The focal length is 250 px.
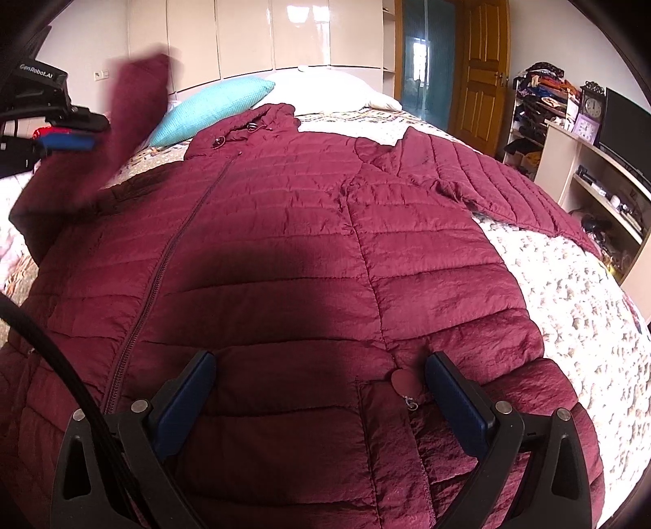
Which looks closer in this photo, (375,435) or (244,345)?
(375,435)

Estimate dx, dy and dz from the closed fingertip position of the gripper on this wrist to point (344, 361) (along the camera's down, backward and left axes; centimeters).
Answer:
(0.3, 1.4, -1.0)

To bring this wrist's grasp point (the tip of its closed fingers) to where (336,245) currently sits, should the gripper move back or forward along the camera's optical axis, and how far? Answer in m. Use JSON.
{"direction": "forward", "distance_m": 0.044}

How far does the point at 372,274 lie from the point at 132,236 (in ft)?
0.753

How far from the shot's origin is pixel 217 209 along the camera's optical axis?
0.701 feet

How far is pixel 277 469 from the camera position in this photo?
7.7 centimetres

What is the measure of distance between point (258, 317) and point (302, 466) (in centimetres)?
8.0

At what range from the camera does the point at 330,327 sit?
129 millimetres

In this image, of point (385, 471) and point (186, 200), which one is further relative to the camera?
point (186, 200)

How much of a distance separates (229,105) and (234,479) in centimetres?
85.3

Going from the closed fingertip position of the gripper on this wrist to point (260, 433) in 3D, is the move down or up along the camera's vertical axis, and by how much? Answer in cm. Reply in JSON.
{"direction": "down", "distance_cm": 2.9}

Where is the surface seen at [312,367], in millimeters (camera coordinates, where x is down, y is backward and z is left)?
(41, -113, 4)

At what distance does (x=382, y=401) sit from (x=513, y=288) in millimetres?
123

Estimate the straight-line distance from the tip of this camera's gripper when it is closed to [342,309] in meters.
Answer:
0.024

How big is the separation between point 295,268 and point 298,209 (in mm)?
69

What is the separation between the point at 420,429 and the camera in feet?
0.295

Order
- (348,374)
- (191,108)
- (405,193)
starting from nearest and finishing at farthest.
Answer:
(348,374)
(405,193)
(191,108)

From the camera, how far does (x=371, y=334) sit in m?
0.127

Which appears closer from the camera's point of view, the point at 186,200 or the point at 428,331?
the point at 428,331

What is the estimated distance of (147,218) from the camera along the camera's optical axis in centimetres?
21.8

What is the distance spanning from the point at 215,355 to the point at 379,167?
25.8cm

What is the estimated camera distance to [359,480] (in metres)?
0.075

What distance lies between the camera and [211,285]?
5.85 inches

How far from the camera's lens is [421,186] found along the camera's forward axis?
23.2cm

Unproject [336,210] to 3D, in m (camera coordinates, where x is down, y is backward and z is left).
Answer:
(-0.058, -0.203, -0.013)

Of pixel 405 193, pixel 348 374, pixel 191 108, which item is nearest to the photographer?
pixel 348 374

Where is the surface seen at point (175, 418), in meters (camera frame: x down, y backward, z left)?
(0.049, -0.067, 0.051)
